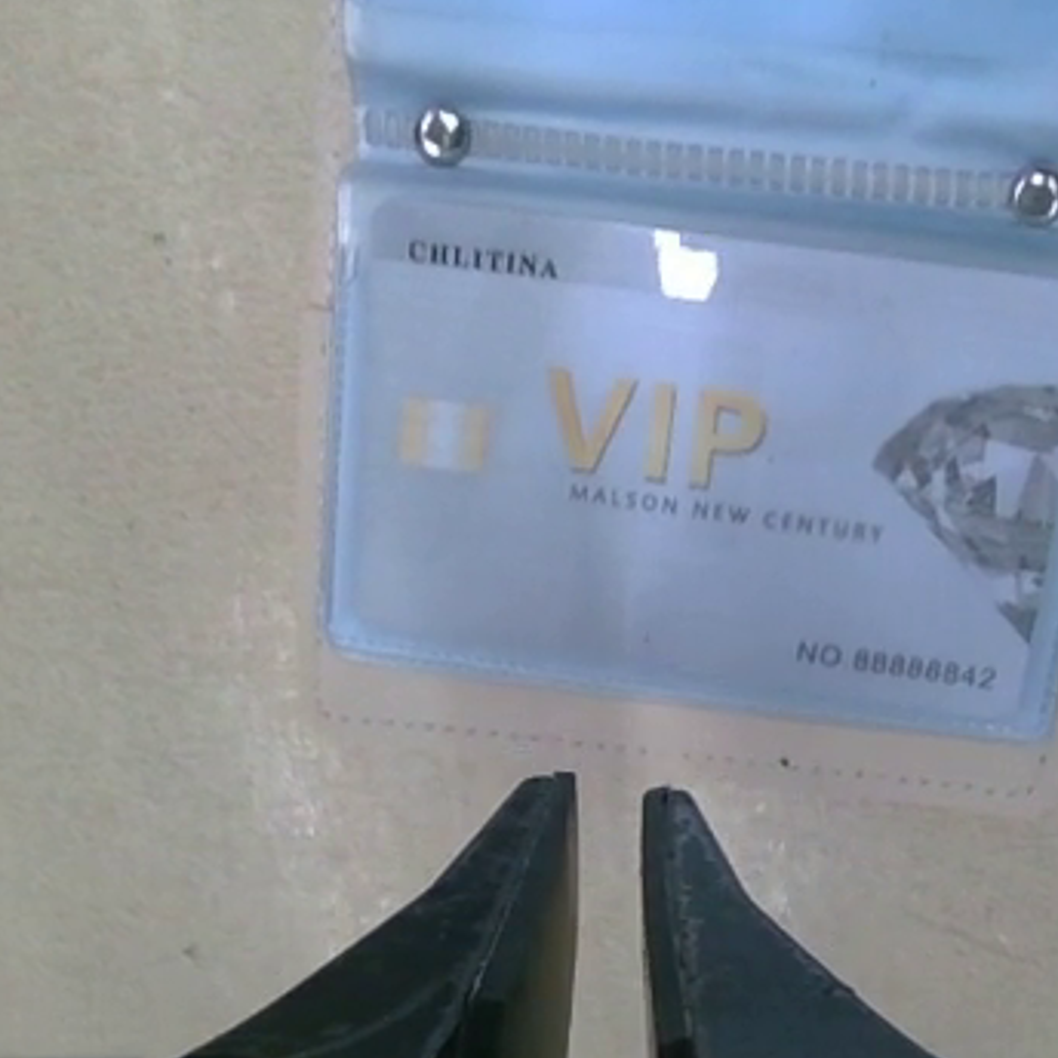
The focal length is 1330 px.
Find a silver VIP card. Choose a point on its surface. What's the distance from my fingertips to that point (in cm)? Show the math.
Where the fingertips would meet: at (604, 810), depth ~ 14.8 cm
Silver VIP card: at (724, 456), depth ~ 17.2 cm
Ahead = object depth - fingertip depth = 17.2 - 14.8 = 2.4 cm
Right of the fingertips ~ 1.4 cm
Down from the fingertips ~ -4.2 cm
Straight-line distance = sqrt(ahead**2 + right**2 + down**2) = sqrt(2.4**2 + 1.4**2 + (-4.2)**2) = 5.0 cm
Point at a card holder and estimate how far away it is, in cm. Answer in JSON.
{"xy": [758, 72], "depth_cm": 15.8}
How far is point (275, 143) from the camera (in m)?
0.165
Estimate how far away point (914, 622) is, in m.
0.176
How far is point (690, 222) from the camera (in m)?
0.163
